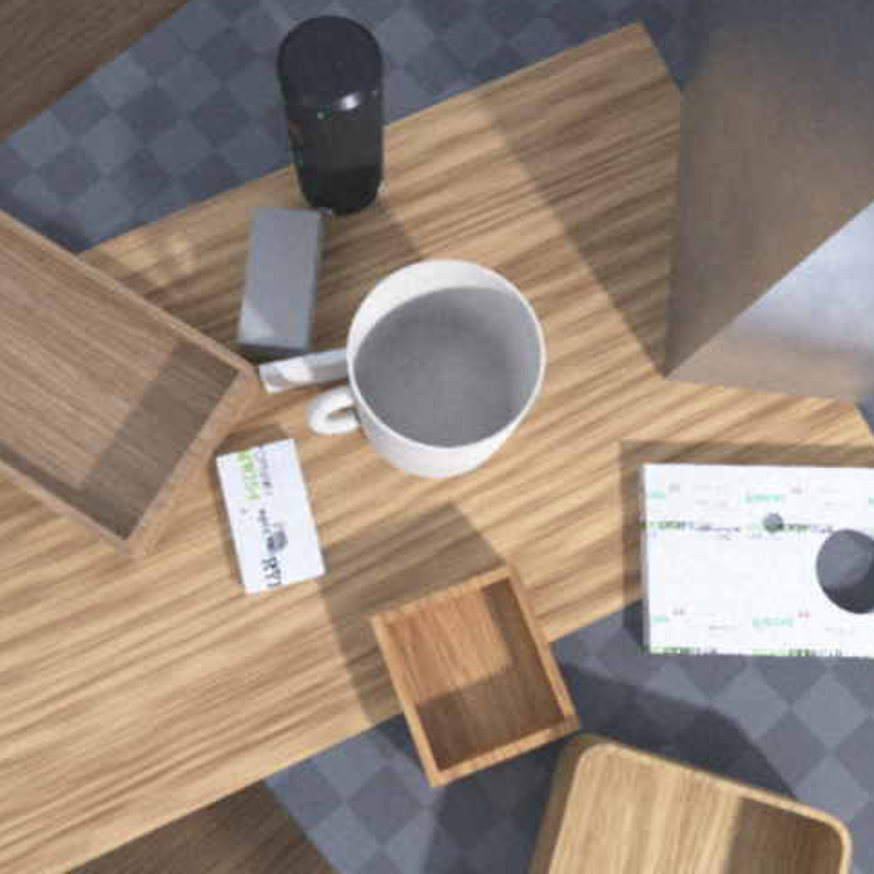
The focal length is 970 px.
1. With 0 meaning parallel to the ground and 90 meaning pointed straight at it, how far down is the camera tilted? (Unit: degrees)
79 deg
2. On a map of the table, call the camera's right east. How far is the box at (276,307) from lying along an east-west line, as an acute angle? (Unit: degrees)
85 deg
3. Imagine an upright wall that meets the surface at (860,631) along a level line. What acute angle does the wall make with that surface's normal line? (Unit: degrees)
0 deg
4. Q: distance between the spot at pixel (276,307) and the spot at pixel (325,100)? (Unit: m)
0.132 metres
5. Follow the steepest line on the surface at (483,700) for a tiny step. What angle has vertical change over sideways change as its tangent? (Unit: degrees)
0 deg
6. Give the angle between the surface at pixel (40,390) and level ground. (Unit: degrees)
0 deg
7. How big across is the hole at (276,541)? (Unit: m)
0.013 metres
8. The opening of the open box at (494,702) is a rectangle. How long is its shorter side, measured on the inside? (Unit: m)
0.073 metres
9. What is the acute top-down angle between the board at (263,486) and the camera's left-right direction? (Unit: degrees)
75 deg
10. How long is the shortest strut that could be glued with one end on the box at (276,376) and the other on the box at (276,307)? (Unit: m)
0.007 metres
